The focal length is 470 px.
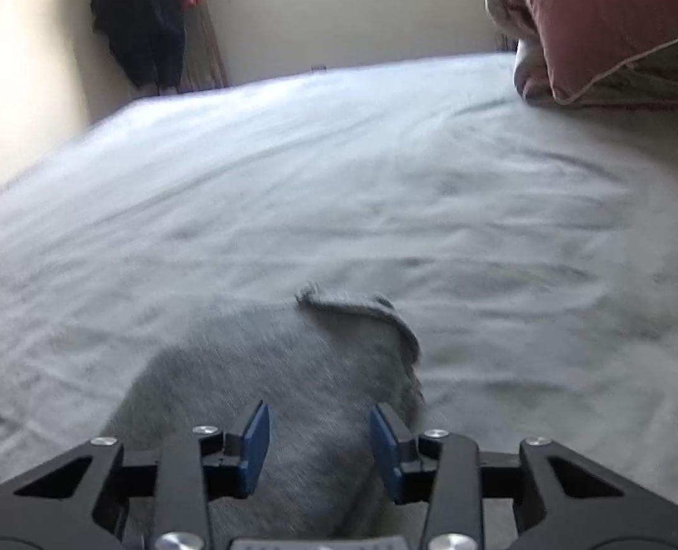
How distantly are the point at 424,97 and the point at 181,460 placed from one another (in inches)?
33.68

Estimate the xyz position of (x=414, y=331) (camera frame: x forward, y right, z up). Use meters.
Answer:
(0.282, 0.047, -0.034)

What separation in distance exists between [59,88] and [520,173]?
2.359 meters

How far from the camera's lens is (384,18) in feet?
7.032

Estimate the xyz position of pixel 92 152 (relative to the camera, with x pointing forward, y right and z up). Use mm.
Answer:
(1175, -703, 363)

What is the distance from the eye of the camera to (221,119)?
1064 millimetres

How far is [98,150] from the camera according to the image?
117.6cm

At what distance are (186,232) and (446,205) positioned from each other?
28.6 centimetres

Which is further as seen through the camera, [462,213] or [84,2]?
[84,2]

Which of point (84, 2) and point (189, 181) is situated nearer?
point (189, 181)

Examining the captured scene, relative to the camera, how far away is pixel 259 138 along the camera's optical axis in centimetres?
79.8

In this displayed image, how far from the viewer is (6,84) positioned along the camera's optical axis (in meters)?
1.659

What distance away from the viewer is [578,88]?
0.544 meters

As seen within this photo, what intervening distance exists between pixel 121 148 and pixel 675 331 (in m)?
1.201

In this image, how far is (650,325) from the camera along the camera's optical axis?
0.789 ft

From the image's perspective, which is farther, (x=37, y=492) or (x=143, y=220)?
(x=143, y=220)

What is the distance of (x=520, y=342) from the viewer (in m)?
0.256
